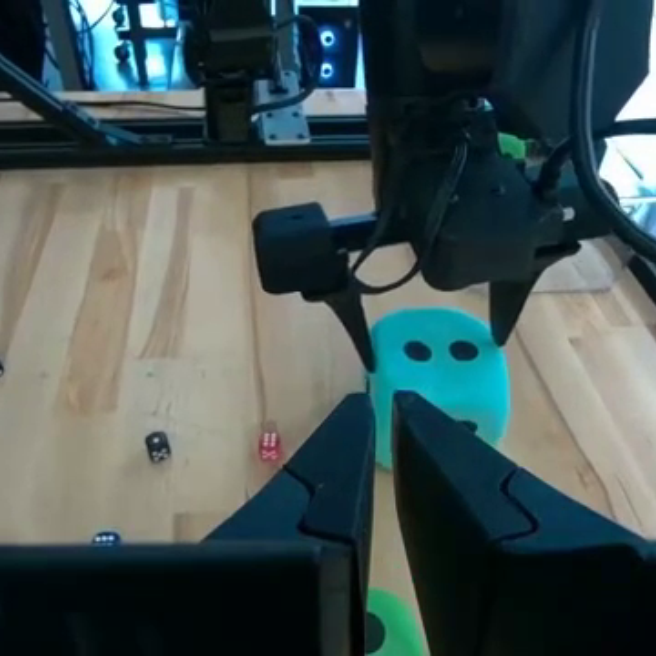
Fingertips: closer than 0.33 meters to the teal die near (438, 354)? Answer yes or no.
Yes.

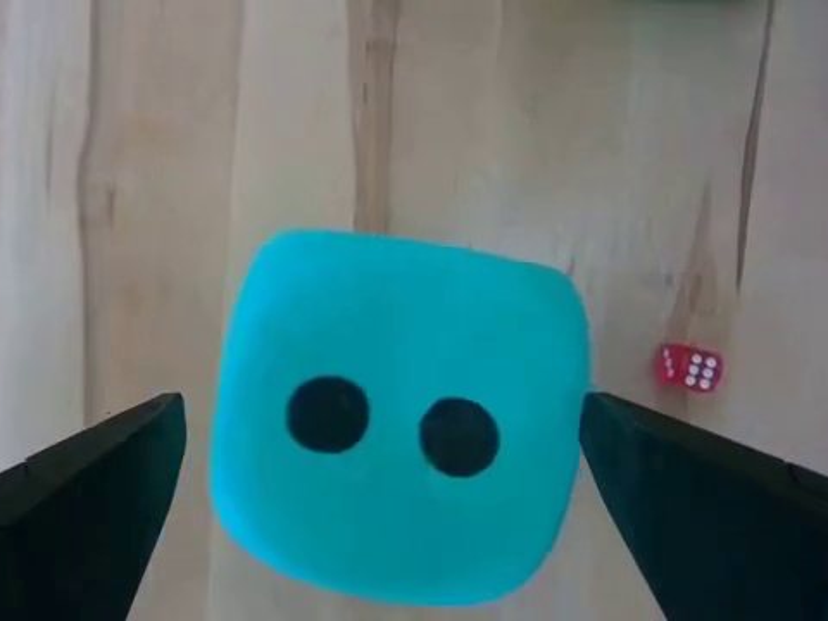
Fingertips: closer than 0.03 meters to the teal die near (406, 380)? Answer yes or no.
Yes.

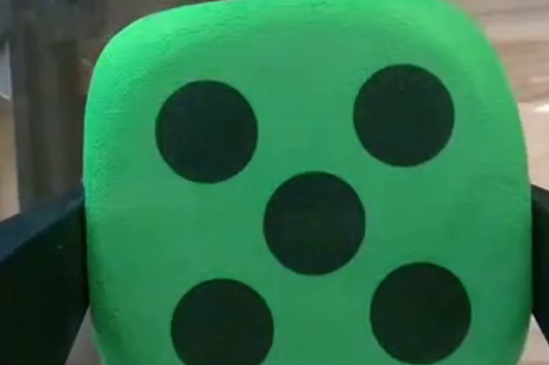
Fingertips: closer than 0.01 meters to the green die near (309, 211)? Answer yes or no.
No.

